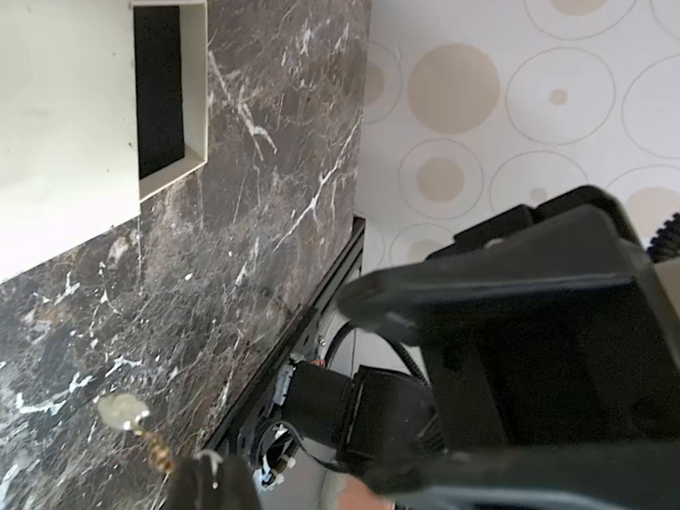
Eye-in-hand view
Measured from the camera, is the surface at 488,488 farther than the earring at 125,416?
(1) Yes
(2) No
2
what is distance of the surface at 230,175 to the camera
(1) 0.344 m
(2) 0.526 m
1
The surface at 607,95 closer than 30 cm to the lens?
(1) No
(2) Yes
1
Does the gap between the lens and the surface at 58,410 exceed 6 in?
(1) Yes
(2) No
1
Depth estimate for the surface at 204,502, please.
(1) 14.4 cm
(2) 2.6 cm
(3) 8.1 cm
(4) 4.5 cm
3
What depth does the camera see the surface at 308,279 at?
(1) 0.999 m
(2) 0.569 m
2
